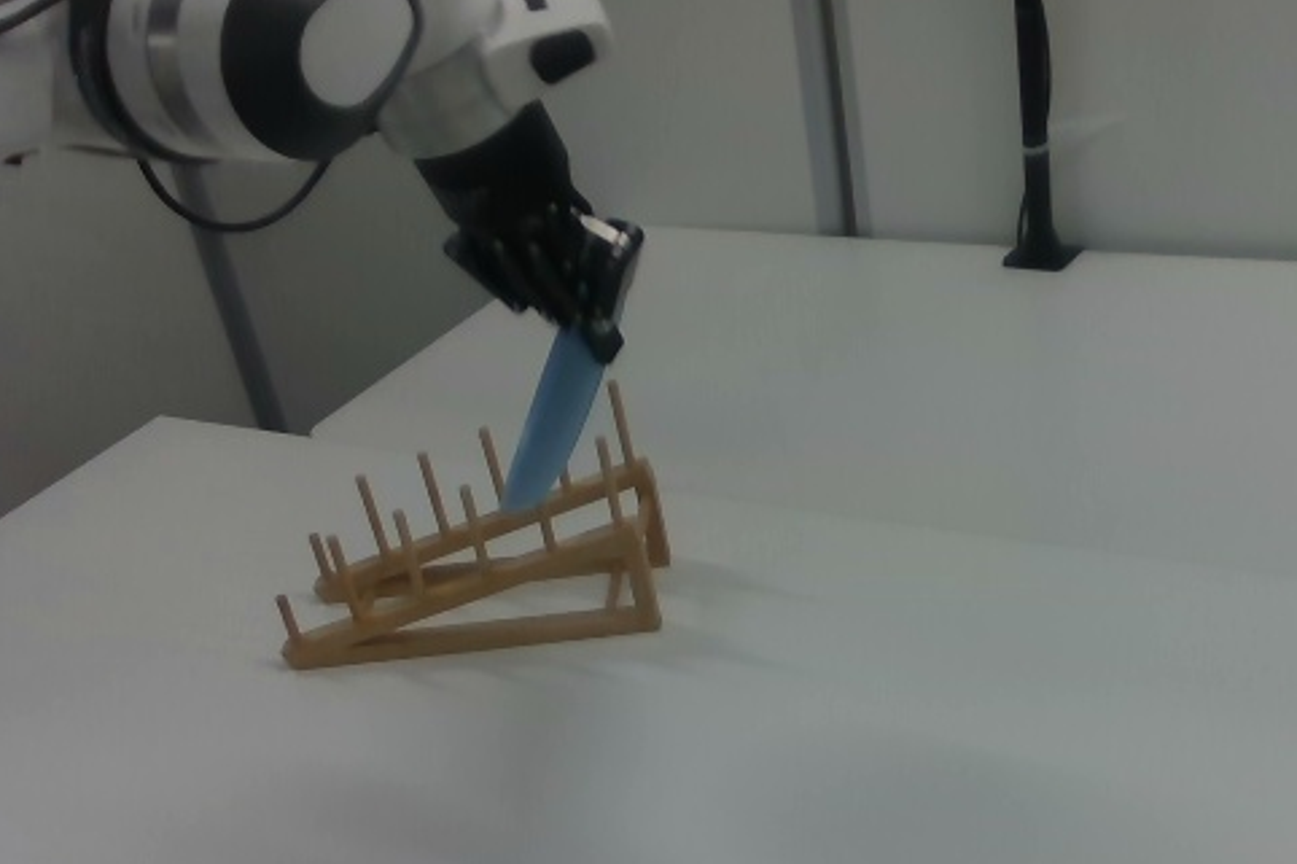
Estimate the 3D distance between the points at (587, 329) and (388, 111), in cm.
18.9
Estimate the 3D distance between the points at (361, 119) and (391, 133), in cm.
9.6
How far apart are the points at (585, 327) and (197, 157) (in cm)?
25.8
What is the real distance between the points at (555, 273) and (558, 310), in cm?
4.3
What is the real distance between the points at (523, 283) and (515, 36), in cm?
16.5
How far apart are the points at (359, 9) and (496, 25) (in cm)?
10.6
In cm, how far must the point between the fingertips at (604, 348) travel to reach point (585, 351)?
1.4
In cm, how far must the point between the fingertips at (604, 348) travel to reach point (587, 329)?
3.1
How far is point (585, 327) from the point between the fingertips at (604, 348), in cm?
3.3
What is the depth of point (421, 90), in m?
0.803
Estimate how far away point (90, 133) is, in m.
0.759
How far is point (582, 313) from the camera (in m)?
0.952
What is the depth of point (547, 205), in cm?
88.0
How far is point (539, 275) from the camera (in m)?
0.944
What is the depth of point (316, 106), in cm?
71.6
